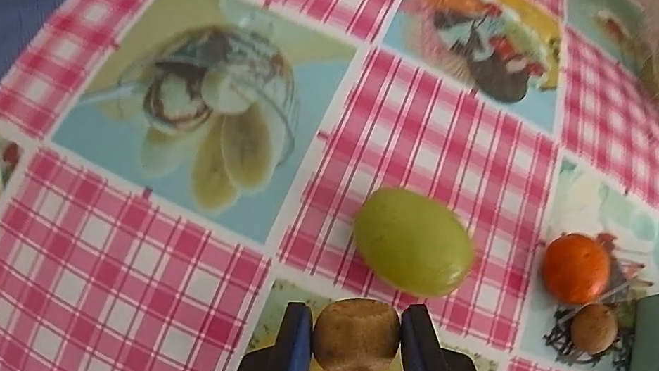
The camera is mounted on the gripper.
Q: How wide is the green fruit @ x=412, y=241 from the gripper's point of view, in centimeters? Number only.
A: 5.0
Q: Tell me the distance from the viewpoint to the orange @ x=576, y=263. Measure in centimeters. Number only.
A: 18.9
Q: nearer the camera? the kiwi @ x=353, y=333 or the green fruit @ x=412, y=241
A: kiwi
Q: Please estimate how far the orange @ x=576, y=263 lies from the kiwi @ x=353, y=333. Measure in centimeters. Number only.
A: 13.0
